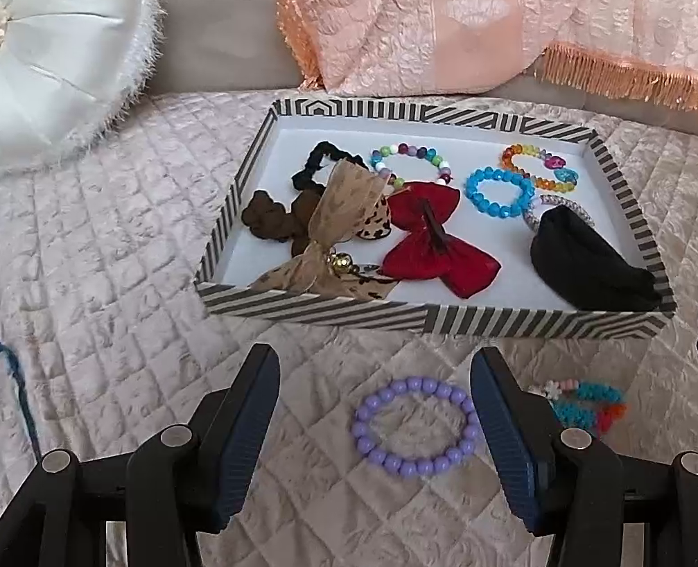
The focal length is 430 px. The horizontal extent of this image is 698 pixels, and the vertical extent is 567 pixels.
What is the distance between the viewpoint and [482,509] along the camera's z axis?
0.202m

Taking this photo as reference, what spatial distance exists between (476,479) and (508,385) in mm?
148

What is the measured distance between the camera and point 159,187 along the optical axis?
37.6 cm

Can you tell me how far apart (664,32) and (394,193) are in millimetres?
407

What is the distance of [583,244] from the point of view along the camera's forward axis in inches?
10.28

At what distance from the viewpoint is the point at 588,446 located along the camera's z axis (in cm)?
7.1

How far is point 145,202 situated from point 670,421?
0.464m

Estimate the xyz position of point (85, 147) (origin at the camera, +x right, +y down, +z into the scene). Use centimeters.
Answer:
(-30.7, -15.1, 40.9)

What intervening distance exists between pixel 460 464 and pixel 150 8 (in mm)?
515

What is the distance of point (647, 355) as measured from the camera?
253 mm

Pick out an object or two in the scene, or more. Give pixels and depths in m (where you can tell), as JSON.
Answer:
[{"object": "striped tray", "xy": [434, 319], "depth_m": 0.256}, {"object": "white round cushion", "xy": [46, 30], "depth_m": 0.315}, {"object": "red bow", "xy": [434, 235], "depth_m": 0.297}, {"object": "multicolour bead bracelet", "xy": [583, 403]}, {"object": "black pouch", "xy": [587, 263], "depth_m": 0.254}, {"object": "purple bead bracelet", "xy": [415, 427]}]

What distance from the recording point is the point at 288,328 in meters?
0.280

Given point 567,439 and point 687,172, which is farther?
point 687,172

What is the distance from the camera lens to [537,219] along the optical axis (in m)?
0.324

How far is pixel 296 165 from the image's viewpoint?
0.378 metres

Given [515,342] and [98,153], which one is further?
[98,153]

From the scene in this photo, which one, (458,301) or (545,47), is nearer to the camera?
(458,301)

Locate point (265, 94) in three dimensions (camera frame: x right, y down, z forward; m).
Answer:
(-0.110, -0.240, 0.505)
